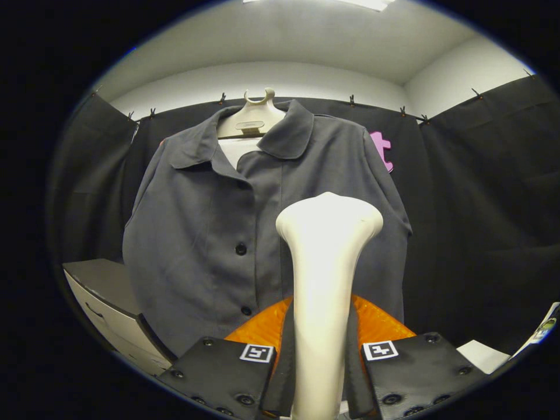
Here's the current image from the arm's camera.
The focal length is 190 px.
The nearer to the camera, of the spot at pixel (421,175) and the spot at pixel (399,309), is the spot at pixel (399,309).
Along the camera's viewing axis, the spot at pixel (417,96) is 159.2 cm out.
Taking depth into account, the spot at pixel (450,263) and the spot at pixel (206,333) are 110.9 cm apart.
A straight line from the spot at pixel (399,309) to the spot at pixel (417,96) would be 285.8 cm long.
The depth at the spot at pixel (241,255) is 23.5 cm.
Measured in 3D, the distance from the spot at pixel (421,175) to the spot at pixel (482,238) is 58.0 cm.
The spot at pixel (482,238) has a depth from the camera of 50.4 cm.
Along the camera's viewing axis, the spot at pixel (206,333) is 21.0 cm out.
